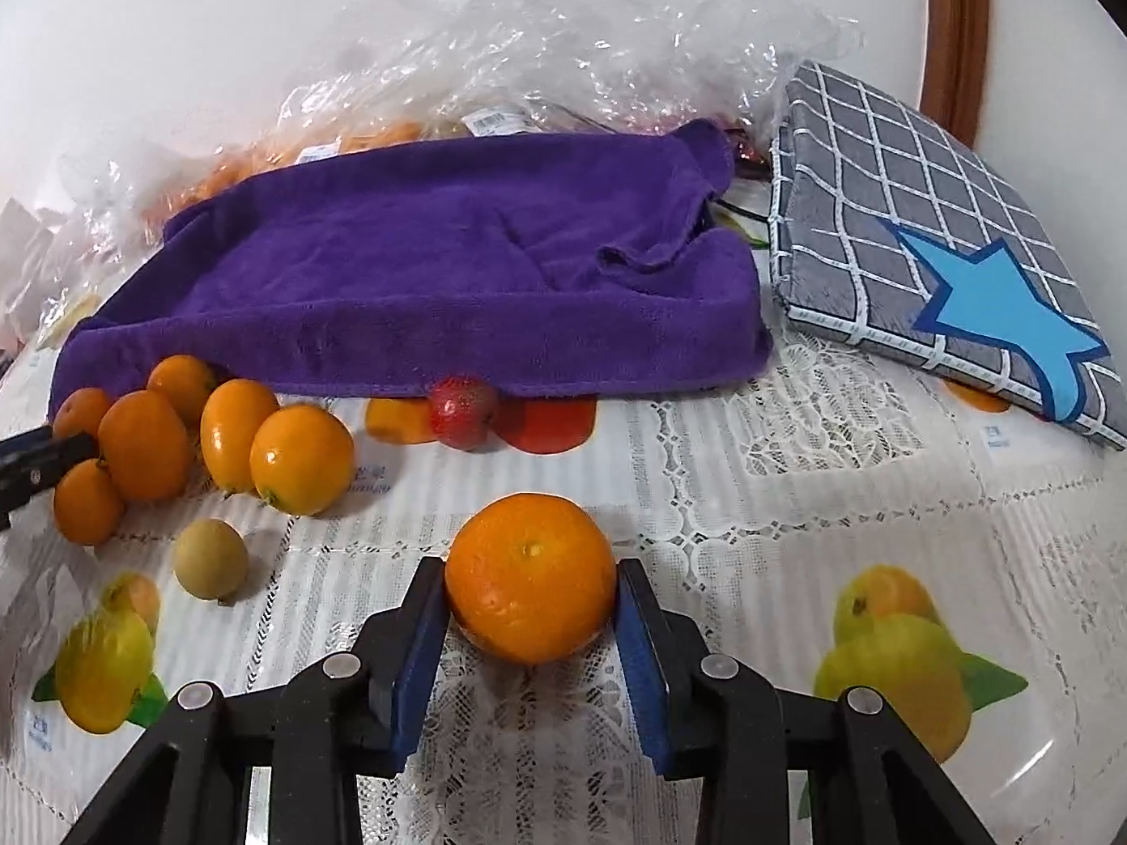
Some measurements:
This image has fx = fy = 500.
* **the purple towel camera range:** 20.2 cm
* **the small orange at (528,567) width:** 3.7 cm
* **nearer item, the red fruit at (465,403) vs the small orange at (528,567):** The small orange
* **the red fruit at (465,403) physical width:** 2.0 cm
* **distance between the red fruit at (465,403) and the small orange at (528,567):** 6.5 cm
